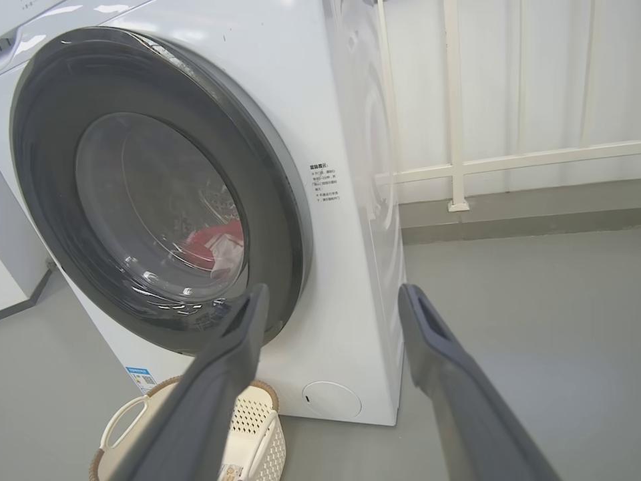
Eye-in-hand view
> I'd like the distance from the camera to the washing machine @ (296,80). Round it. Tell me briefly.
It's roughly 33 cm from the lens.
> I'd like the distance from the camera to pixel (111,175). Round it. Tell me briefly.
It's roughly 50 cm from the lens.
> I'd like the distance from the camera to pixel (631,333). Round it. Tell me briefly.
It's roughly 61 cm from the lens.
> I'd like the distance from the camera to pixel (363,367). Round it. Tell me briefly.
It's roughly 47 cm from the lens.
> I'd like the distance from the camera to pixel (424,241). Round it. Tell me briefly.
It's roughly 110 cm from the lens.
> I'd like the distance from the camera to pixel (515,207). Round it. Tell me briefly.
It's roughly 105 cm from the lens.
> From where the camera sits, does pixel (581,302) lie nearer than pixel (348,58)? Return a boolean.
false
> Checking: how far is the washing machine @ (296,80) from pixel (631,333)? Round it. Tell me briefly.
approx 78 cm
